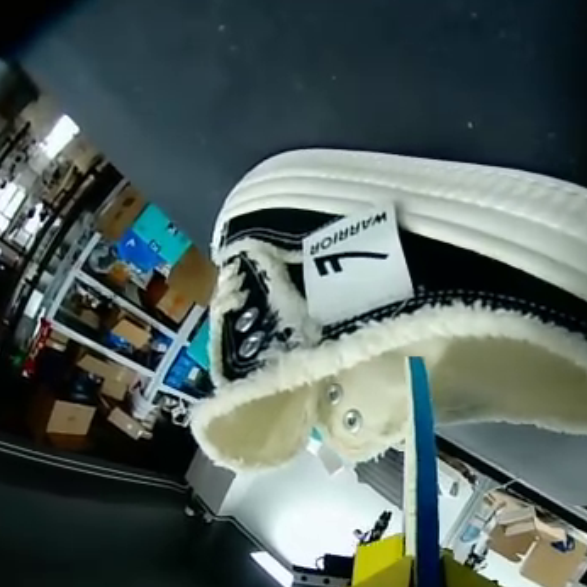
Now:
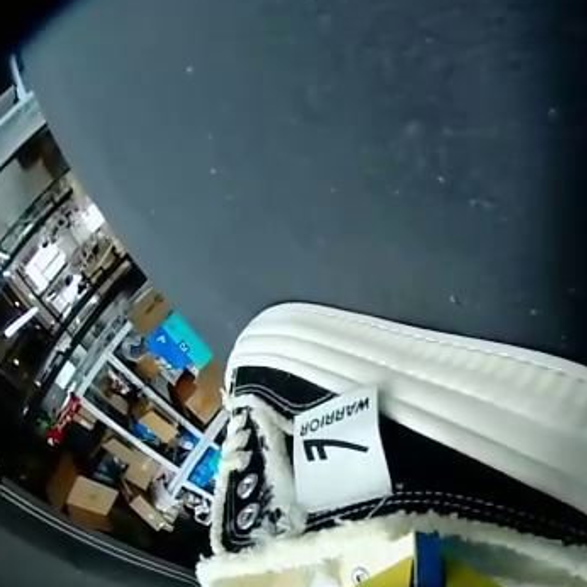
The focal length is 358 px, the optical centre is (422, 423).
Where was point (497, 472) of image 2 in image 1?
[518, 270]
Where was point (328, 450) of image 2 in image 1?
[343, 262]
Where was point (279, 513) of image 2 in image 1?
[289, 331]
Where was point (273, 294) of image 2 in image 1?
[269, 147]
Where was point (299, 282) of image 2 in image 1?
[297, 133]
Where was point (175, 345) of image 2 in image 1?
[145, 246]
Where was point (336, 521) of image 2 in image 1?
[357, 325]
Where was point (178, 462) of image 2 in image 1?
[153, 366]
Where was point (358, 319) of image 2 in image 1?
[364, 155]
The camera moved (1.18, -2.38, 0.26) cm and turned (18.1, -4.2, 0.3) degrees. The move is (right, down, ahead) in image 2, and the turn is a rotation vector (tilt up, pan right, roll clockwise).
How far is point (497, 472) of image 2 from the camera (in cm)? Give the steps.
In image 1: (518, 270)
Lens distortion: too large to triangulate
Estimated depth ~ 8.6 cm
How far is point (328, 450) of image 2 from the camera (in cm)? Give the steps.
In image 1: (343, 262)
Lens distortion: too large to triangulate
Estimated depth ~ 10.6 cm
